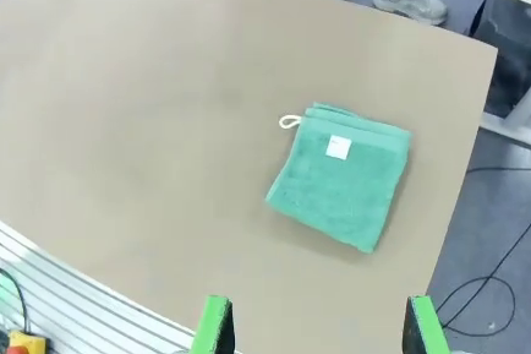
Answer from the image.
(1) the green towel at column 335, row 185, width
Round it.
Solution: About 6 in, judging by the image.
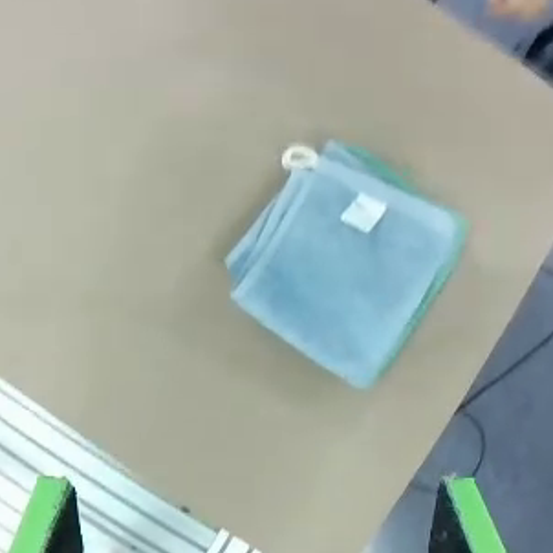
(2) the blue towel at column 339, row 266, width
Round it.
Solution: About 7 in, judging by the image.
